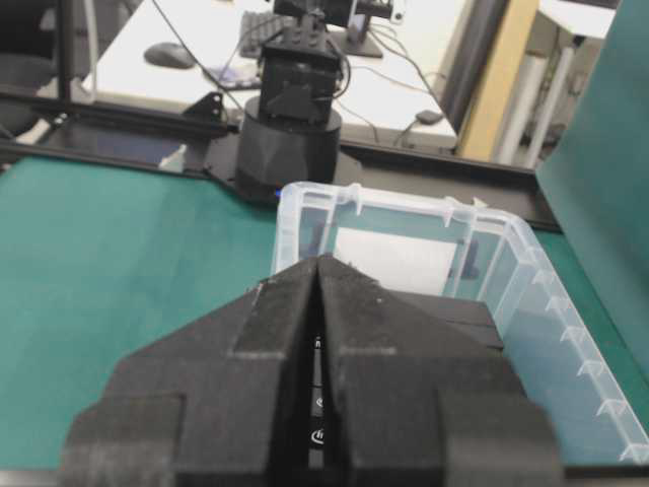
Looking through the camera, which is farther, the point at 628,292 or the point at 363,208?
the point at 628,292

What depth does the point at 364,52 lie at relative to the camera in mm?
1538

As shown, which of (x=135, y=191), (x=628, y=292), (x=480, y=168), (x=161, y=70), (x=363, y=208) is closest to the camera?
(x=363, y=208)

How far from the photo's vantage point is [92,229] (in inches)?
26.88

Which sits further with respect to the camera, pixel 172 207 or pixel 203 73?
pixel 203 73

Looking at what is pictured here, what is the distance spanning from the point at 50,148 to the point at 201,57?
551mm

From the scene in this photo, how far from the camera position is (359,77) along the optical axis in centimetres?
138.7

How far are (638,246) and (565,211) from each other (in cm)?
21.1

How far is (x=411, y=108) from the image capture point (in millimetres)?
1281

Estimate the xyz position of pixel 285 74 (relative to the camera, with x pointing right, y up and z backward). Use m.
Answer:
(-0.040, 0.199, -0.742)

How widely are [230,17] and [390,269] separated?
1.245m

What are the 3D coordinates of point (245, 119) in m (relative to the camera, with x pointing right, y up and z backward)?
(-0.090, 0.160, -0.794)

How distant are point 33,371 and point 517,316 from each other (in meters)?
0.363

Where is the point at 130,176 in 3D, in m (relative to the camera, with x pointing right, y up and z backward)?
(-0.230, 0.091, -0.795)

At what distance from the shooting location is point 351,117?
118.0cm

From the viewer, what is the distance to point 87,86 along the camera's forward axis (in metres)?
1.062

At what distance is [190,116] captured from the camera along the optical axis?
957 millimetres

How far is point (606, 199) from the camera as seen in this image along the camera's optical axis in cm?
76.0

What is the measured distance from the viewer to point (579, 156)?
0.862 meters

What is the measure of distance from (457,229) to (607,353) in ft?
0.865

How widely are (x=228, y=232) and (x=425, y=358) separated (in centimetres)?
65.5

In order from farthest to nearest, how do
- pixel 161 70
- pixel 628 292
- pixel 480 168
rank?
1. pixel 161 70
2. pixel 480 168
3. pixel 628 292

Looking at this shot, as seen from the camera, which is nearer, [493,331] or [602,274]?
[493,331]
